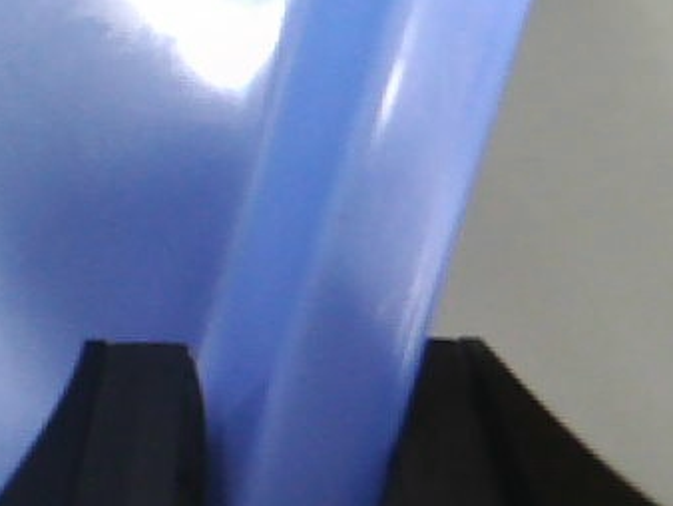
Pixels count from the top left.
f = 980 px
What's the depth to pixel (24,283)? About 16.1 cm
What's the depth to pixel (498,90)? About 11.6 cm
What's the depth to pixel (401,220)? About 11.0 cm
What's the depth to pixel (140,158)? About 15.8 cm
What's the depth to pixel (293,14)? About 15.2 cm
What's the depth to pixel (411,250)? About 11.0 cm
For this image, is pixel (122,96) less than 6 cm away from the camera? (Y/N) N
